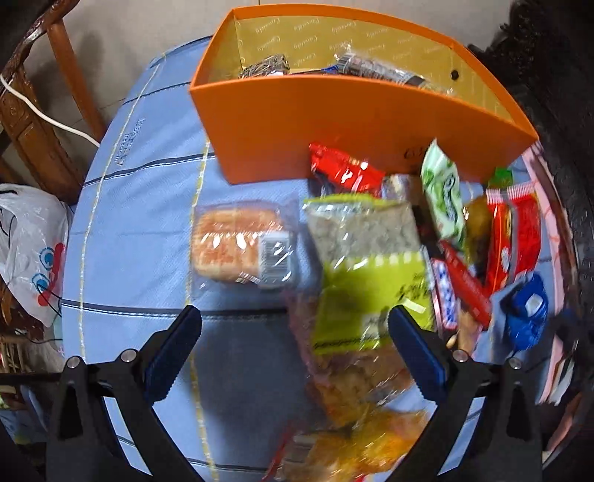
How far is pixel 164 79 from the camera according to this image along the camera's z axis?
0.268 metres

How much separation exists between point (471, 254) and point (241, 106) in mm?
254

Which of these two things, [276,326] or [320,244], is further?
[276,326]

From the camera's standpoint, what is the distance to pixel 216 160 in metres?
0.220

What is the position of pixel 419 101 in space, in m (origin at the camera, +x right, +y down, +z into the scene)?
(0.084, -0.094, 0.113)

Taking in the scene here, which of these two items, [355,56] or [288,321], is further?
[355,56]

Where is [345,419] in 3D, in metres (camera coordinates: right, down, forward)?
(0.038, 0.129, 0.128)

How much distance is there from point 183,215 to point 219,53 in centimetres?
16.0

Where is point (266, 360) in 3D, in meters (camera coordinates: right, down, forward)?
(-0.022, 0.096, 0.170)

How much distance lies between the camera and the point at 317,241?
0.139m

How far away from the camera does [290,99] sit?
11.7 cm

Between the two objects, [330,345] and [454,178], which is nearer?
[330,345]

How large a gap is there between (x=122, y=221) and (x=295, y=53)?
31.6 cm

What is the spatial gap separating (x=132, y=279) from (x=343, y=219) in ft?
0.662

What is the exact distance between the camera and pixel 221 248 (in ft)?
0.512

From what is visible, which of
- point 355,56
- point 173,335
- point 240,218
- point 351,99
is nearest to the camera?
point 173,335

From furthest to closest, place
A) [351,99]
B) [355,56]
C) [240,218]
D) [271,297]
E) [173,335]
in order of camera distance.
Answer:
[355,56] → [271,297] → [240,218] → [351,99] → [173,335]

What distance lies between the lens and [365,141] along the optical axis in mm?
159

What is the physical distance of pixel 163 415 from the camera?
14.8 centimetres

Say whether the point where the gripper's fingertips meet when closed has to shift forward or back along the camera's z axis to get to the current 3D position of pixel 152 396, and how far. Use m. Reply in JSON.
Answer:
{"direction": "back", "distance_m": 0.078}

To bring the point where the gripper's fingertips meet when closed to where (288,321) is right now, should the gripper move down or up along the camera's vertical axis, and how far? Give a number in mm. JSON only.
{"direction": "down", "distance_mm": 29}

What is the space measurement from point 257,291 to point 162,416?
0.167 m

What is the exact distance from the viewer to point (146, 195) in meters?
0.209

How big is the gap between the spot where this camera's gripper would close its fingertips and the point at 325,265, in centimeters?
2.9

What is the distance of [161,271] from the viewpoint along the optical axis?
188 mm

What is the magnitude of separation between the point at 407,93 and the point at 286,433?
27.7cm

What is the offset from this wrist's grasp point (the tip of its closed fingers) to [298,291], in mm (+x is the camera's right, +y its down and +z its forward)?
(5, 5, 55)
